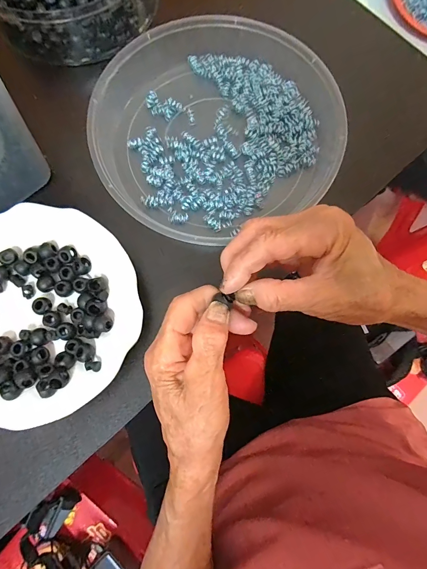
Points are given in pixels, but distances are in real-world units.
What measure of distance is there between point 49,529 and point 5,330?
1.706ft

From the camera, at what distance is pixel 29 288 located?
0.938 ft

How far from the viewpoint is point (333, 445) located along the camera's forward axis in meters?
0.365

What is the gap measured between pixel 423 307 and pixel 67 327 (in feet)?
0.892

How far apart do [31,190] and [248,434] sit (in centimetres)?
40.4

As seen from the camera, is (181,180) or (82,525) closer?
(181,180)

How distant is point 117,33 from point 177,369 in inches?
13.65

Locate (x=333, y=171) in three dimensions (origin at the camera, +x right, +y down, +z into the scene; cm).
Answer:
(10.8, -10.2, 28.5)

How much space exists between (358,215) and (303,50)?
0.966 metres

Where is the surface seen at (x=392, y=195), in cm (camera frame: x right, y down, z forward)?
(60.2, -30.0, 106.3)

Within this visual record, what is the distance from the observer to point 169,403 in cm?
20.8

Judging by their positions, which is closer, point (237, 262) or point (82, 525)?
point (237, 262)

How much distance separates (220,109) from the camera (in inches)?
12.89

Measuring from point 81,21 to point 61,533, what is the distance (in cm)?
79.3

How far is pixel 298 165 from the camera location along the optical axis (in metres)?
0.315

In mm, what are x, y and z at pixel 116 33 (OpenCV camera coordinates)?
(-100, -260, 328)

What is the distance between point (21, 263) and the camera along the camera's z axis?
283 mm

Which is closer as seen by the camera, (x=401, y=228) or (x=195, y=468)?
(x=195, y=468)

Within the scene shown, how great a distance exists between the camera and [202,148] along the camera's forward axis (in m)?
0.317

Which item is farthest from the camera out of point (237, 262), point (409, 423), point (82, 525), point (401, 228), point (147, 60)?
point (401, 228)

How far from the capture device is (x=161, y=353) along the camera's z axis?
21.4 centimetres

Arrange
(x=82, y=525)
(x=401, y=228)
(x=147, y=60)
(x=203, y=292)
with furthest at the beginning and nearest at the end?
1. (x=401, y=228)
2. (x=82, y=525)
3. (x=147, y=60)
4. (x=203, y=292)

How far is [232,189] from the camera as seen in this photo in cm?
30.7
